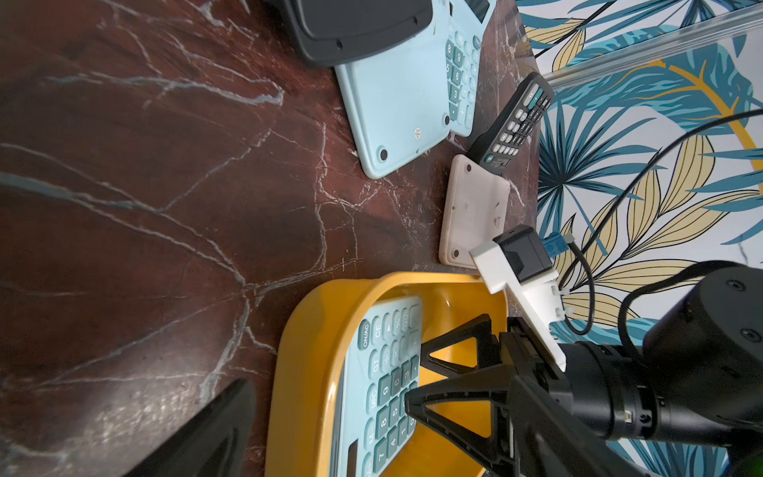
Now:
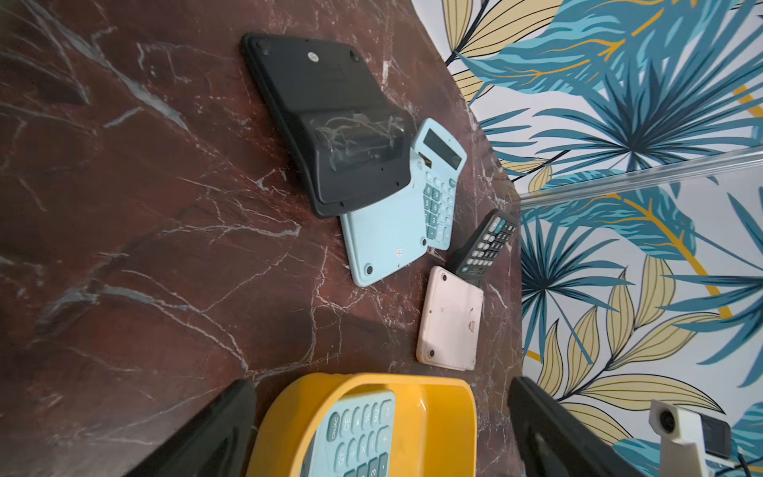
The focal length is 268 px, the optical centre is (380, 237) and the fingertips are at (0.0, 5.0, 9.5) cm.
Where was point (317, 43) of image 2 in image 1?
out of view
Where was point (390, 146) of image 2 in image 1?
out of view
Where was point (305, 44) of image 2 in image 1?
out of view
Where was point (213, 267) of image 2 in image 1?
[160, 145]
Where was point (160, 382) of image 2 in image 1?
[122, 305]
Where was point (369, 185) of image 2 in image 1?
[377, 19]
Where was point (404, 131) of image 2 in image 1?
out of view
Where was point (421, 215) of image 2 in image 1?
[443, 81]
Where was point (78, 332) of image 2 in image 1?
out of view
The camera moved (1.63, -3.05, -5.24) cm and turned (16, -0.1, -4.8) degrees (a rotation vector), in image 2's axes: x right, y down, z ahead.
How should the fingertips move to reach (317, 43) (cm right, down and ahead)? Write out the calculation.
In image 1: out of view, so can't triangulate
Depth by eye ≈ 24.1 cm
Right of the camera ≈ -5.7 cm
Down from the camera ≈ -16.4 cm
Offset = (right, down, depth) − fingertips = (-5.7, -16.4, 24.1) − (0.0, 5.0, 9.5) = (-5.7, -21.4, 14.6) cm
Between the fingers? no
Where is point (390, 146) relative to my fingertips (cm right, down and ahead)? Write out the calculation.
In image 1: out of view, so can't triangulate
Depth by eye ≈ 24.1 cm
Right of the camera ≈ 0.8 cm
Down from the camera ≈ -7.7 cm
Offset = (right, down, depth) − fingertips = (0.8, -7.7, 24.1) − (0.0, 5.0, 9.5) = (0.8, -12.7, 14.6) cm
Between the fingers? no
